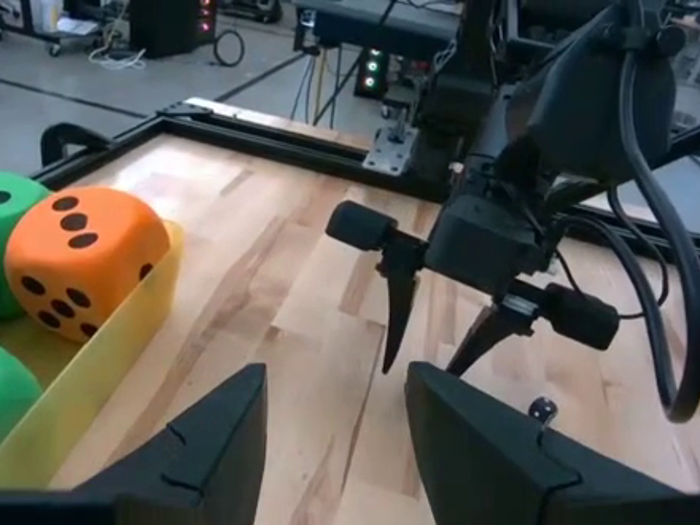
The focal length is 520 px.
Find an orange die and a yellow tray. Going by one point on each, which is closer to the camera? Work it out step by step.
Orange die: at (89, 239), depth ≈ 31.5 cm
Yellow tray: at (78, 371), depth ≈ 27.2 cm
Compare the depths: 27.2 < 31.5
Answer: yellow tray
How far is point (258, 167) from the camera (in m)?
0.660
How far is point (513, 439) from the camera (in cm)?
7.1
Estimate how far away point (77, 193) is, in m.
0.350
